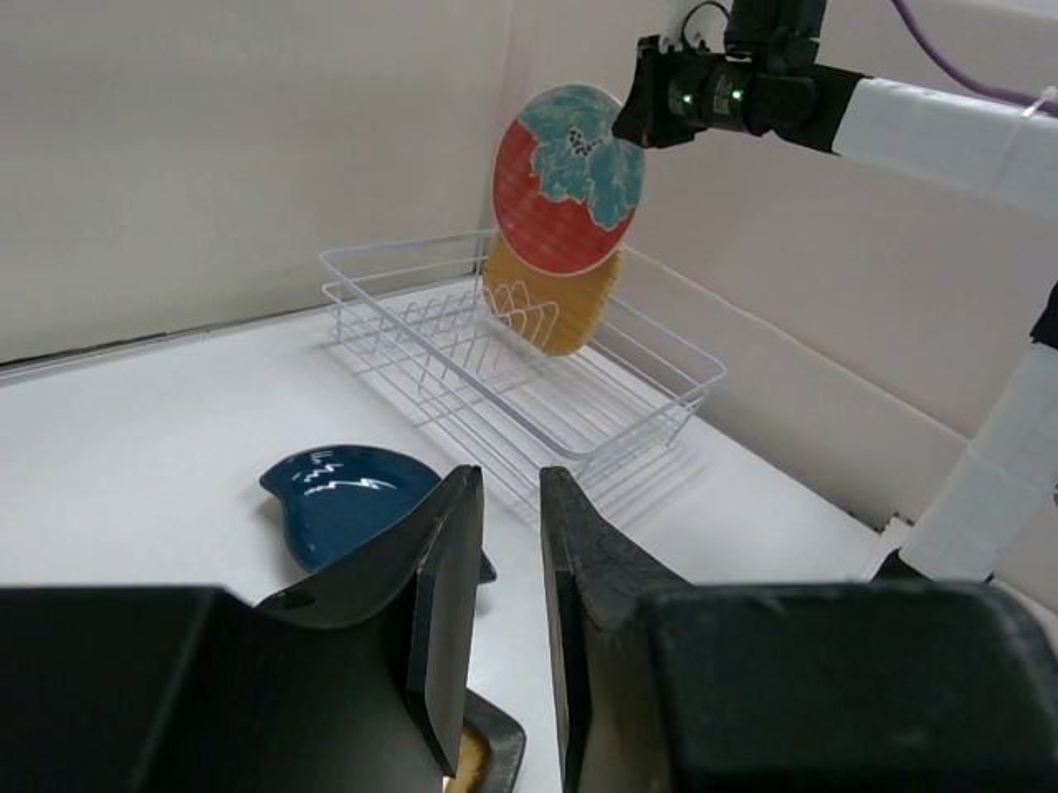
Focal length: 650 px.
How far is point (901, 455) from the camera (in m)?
0.78
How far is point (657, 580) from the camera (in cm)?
8.1
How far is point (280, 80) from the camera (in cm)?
69.7
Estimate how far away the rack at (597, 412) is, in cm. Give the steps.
Actual size ≈ 46.4 cm
Opposite edges: (372, 246), (655, 456)
Size in the image = √((655 - 372)² + (456 - 246)²) = 352 px
Depth = focal length × actual size / size in the image = 650 × 46.4 / 352 = 85.7 cm
